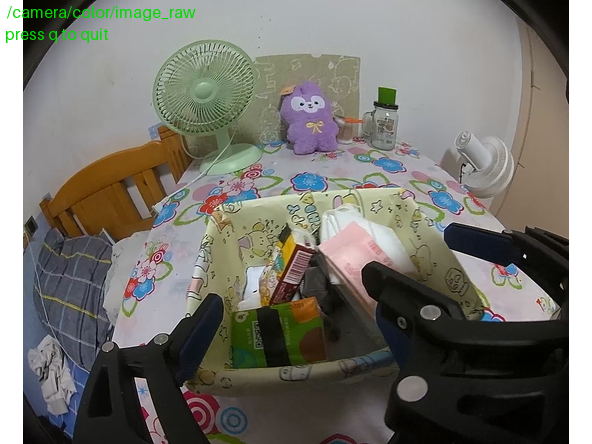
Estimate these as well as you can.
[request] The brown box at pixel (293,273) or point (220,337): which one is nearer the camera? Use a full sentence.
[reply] Comparing the brown box at pixel (293,273) and point (220,337), the smaller distance from the camera belongs to point (220,337).
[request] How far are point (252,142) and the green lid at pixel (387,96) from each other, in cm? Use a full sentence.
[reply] A straight line from point (252,142) to the green lid at pixel (387,96) would be 42.7 cm long.
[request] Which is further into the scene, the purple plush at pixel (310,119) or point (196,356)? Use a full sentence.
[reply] Of the purple plush at pixel (310,119) and point (196,356), the camera is farther from the purple plush at pixel (310,119).
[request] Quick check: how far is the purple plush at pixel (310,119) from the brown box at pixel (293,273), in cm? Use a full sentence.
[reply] The distance separating the purple plush at pixel (310,119) and the brown box at pixel (293,273) is roughly 44.9 cm.
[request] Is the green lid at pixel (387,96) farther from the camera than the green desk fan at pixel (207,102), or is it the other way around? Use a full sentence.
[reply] In this photo, of the green lid at pixel (387,96) and the green desk fan at pixel (207,102), the more distant one is the green lid.
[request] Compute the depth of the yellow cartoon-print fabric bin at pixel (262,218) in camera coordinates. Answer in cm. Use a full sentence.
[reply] The camera sees the yellow cartoon-print fabric bin at pixel (262,218) at a depth of 19.8 cm.
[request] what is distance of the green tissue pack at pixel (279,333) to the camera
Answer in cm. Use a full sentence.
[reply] The estimated depth of the green tissue pack at pixel (279,333) from the camera is 14.5 cm.
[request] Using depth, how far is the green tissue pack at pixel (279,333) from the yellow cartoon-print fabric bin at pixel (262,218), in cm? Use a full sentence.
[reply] The distance of the green tissue pack at pixel (279,333) from the yellow cartoon-print fabric bin at pixel (262,218) is about 10.6 cm.
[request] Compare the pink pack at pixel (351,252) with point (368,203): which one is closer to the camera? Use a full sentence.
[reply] Between the pink pack at pixel (351,252) and point (368,203), the lens is nearest to the pink pack at pixel (351,252).
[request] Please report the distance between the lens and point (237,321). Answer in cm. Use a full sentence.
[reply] Point (237,321) sits 15.6 cm from the camera.
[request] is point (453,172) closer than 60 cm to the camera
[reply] No
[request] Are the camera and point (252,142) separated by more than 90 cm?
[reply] No
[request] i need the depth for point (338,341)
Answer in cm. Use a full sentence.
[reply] The z-distance from the camera to point (338,341) is 18.1 cm.
